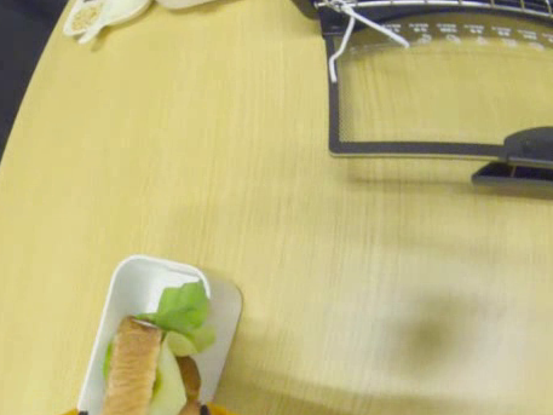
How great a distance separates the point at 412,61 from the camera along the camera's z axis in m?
0.270

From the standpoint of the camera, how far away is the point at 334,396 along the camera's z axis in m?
0.202

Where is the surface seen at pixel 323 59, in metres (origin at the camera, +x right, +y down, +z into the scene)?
(0.047, -0.135, 0.301)

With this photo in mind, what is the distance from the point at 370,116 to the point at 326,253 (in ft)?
0.367

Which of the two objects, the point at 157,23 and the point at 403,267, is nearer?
the point at 403,267

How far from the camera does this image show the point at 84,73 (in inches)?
17.29

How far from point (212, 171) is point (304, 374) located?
0.585 feet

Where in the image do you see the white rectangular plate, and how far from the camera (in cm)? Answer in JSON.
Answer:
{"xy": [148, 297], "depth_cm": 25.0}

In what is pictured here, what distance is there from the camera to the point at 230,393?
0.728ft

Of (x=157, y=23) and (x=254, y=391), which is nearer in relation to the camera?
(x=254, y=391)

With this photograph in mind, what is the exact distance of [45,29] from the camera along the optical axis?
0.729m

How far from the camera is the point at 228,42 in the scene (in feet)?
1.147

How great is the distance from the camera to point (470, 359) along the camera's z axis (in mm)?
185

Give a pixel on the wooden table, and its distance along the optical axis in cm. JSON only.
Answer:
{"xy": [323, 327], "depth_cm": 22.3}

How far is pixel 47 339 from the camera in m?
0.293

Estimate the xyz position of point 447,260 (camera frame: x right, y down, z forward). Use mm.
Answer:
(100, 29, 213)

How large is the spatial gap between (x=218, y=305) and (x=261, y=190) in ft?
0.332

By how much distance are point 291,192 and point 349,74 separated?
11.8cm

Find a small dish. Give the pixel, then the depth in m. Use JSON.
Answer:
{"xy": [105, 3], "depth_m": 0.426}

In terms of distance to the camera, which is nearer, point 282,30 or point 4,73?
point 282,30
